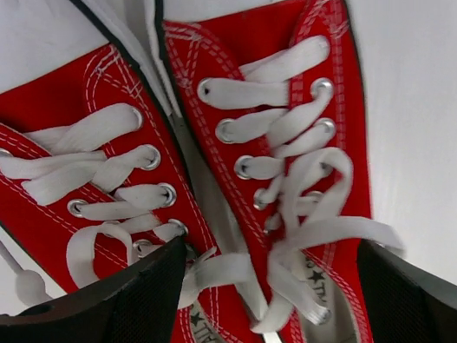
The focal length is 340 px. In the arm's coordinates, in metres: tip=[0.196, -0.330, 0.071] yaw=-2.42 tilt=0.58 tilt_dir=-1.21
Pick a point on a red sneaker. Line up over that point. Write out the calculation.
Red sneaker: pixel (91, 154)
Spot straight below the gripper: (270, 249)
Offset right in the picture ≈ -0.069 m
Offset up in the picture ≈ 0.043 m
Picture right, in the arm's axes = (cos(yaw), sin(yaw)) = (cos(-2.42), sin(-2.42)) = (-0.751, -0.661)
Picture up, in the arm's axes = (-sin(yaw), cos(yaw)) = (0.661, -0.751)
Move = offset right × picture right + offset up × picture up = -0.069 × (-0.751, -0.661) + 0.043 × (0.661, -0.751) = (0.080, 0.013) m
New position = tip + move = (0.196, -0.330) + (0.080, 0.013) = (0.276, -0.317) m
Length of the move = √(0.080² + 0.013²) = 0.081 m
Lined up already (within 0.02 m)? 0.081 ≥ 0.02, so no
